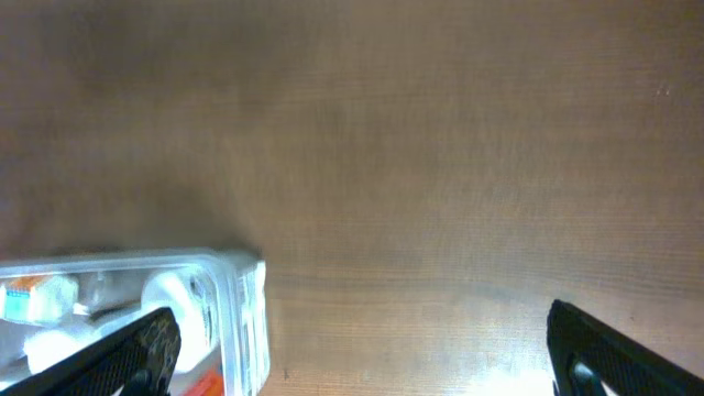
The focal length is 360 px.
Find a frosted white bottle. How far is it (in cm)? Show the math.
Location: (179, 289)
Opposite edges: (164, 272), (208, 354)
Span in pixels = √((208 - 164)² + (354 - 272)²) = 93 px
True span ≈ 5.8 cm
Distance = focal length × true span / span in pixels = 360 × 5.8 / 93 = 22.5 cm
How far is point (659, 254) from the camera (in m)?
0.28
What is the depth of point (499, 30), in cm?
30.4
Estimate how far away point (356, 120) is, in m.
0.31
